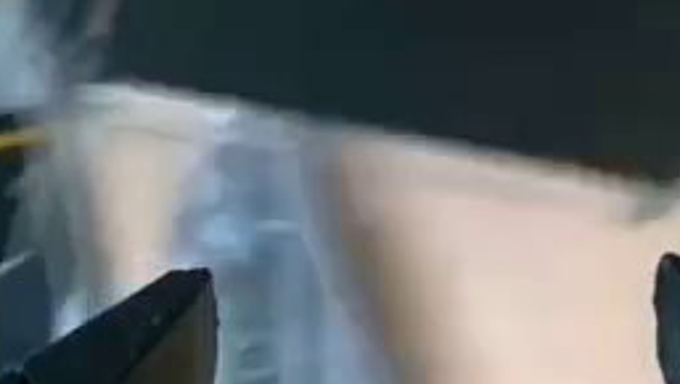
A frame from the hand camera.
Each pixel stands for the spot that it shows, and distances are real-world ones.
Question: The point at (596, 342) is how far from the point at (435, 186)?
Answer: The distance from the point at (435, 186) to the point at (596, 342) is 8.3 centimeters.

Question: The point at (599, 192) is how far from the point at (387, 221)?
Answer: The distance from the point at (387, 221) to the point at (599, 192) is 11.2 centimeters.

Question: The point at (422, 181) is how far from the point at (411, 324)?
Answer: The distance from the point at (411, 324) to the point at (422, 181) is 5.2 centimeters.

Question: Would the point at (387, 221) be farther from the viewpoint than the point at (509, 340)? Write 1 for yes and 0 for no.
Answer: 1

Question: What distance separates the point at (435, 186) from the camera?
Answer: Along the camera's viewing axis, the point at (435, 186) is 28.9 centimeters out.

